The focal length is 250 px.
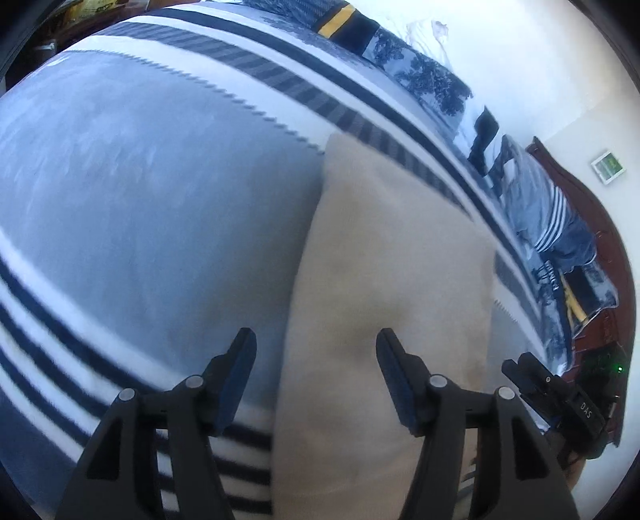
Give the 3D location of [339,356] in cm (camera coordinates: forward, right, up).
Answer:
(12.9, 1.2, -4.9)

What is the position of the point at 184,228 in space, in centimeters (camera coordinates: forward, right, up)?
(13.6, -8.3, 2.5)

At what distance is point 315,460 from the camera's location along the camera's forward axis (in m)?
0.106

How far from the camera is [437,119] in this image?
0.636m

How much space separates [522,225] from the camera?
0.675 m

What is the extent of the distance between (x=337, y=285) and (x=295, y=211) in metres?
0.075

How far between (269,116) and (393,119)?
303mm

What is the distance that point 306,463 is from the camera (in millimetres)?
104

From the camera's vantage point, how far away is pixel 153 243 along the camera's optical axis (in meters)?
0.122

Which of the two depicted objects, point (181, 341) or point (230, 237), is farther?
point (230, 237)

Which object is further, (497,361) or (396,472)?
(497,361)

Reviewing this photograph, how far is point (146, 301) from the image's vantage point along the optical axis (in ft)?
0.363

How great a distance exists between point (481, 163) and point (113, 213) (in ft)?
3.188

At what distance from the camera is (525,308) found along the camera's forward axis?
50.8 cm

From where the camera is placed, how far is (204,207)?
0.147m

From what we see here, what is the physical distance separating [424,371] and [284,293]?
102 millimetres

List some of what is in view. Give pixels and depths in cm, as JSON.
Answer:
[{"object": "beige folded garment", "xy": [392, 280], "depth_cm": 15.9}]

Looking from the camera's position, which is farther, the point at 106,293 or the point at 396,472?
the point at 396,472
